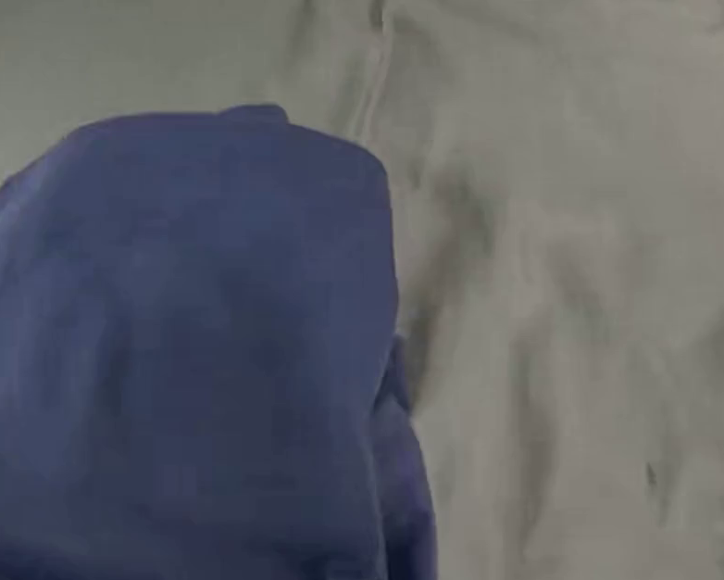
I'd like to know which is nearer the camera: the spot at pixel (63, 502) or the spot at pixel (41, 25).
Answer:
the spot at pixel (63, 502)
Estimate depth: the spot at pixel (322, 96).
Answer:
about 259mm
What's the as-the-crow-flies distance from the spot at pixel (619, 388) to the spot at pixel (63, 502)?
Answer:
about 189mm
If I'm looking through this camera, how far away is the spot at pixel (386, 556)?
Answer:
about 135mm
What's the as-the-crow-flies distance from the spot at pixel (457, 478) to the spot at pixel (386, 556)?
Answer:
about 32mm
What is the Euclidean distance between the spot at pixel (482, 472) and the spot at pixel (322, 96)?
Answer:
about 197mm
